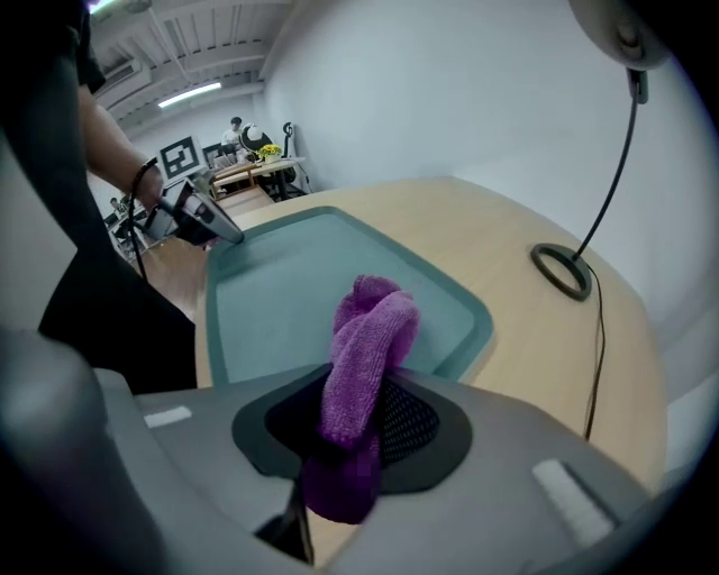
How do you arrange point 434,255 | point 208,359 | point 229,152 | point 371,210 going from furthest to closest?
point 229,152, point 371,210, point 434,255, point 208,359

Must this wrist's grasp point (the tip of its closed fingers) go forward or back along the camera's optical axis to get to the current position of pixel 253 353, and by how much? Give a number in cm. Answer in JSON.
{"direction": "forward", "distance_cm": 2.4}

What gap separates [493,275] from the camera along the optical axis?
0.196 metres

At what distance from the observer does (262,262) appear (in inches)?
8.53

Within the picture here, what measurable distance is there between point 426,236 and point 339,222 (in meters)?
0.150

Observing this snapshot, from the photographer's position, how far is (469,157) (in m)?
0.566

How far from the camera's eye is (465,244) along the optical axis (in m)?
0.243

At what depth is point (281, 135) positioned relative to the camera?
1.920 metres

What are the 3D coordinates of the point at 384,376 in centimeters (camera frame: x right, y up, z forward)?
(1.4, -5.1, 8.4)

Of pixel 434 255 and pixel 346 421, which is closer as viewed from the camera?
pixel 346 421

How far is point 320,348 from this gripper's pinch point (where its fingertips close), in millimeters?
40

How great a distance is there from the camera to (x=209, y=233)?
0.215 metres

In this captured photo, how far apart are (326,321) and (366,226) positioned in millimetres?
171

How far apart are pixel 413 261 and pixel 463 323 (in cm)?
9.7

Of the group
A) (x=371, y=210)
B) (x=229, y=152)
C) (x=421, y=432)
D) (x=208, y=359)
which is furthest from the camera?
(x=229, y=152)

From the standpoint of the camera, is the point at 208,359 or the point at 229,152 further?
the point at 229,152

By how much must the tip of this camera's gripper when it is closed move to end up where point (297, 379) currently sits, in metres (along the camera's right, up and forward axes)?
(-0.024, 0.005, -0.031)

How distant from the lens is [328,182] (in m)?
1.687

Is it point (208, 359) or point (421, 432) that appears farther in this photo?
point (208, 359)

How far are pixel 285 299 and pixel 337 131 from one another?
1711mm

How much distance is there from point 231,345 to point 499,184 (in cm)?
92.5

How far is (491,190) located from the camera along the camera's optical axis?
0.543 m

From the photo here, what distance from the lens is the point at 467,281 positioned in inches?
7.54

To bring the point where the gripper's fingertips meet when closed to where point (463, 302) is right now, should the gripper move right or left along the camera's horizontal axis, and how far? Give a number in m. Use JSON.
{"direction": "right", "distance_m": 0.121}

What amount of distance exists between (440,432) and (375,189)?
0.512 meters

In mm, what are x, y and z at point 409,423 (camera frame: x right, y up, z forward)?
(24, -66, 64)

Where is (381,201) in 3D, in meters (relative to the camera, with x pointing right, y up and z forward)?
(0.053, 0.189, 0.366)
